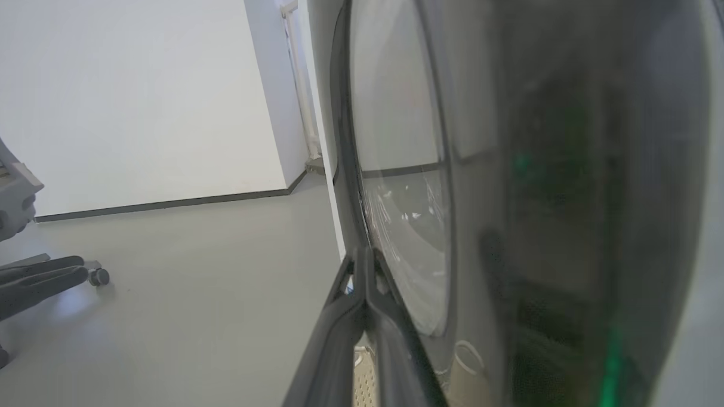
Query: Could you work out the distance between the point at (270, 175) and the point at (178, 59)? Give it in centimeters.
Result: 65.0
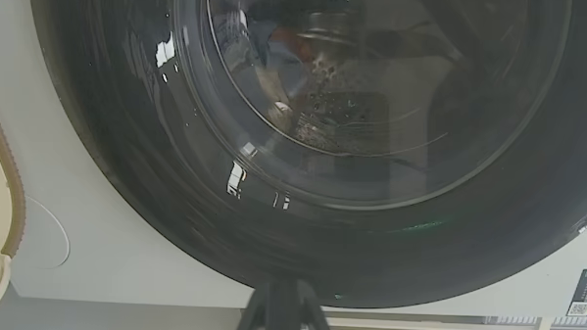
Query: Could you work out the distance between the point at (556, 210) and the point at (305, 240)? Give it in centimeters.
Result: 20.7
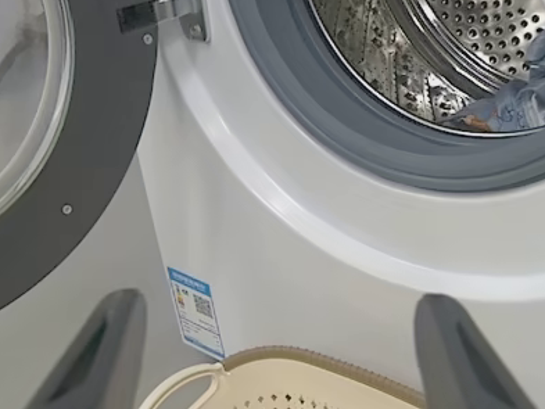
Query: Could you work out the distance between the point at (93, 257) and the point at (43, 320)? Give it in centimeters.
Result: 14.6
